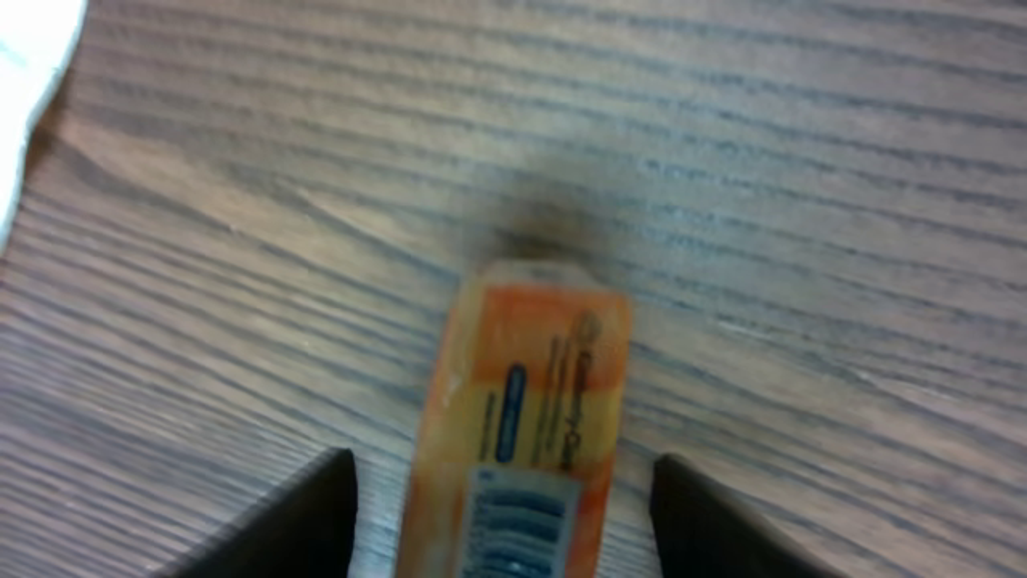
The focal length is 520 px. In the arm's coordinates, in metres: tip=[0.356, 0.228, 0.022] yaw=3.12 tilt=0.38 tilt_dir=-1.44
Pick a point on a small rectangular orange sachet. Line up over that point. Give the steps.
Small rectangular orange sachet: pixel (511, 474)
Spot straight below the gripper: (507, 478)
Error right in the picture ≈ 0.002 m
Error up in the picture ≈ 0.011 m
Picture right, in the arm's axes = (cos(yaw), sin(yaw)) = (cos(3.12), sin(3.12)) = (-1.000, 0.022)
Picture up, in the arm's axes = (-sin(yaw), cos(yaw)) = (-0.022, -1.000)
Move = error right × picture right + error up × picture up = 0.002 × (-1.000, 0.022) + 0.011 × (-0.022, -1.000) = (-0.002, -0.011) m
Goal = tip + move = (0.356, 0.228) + (-0.002, -0.011) = (0.354, 0.217) m
Distance to move = √((-0.002)² + (-0.011)²) = 0.011 m
Lined up before moving (within 0.02 m)? 0.011 < 0.02, so yes
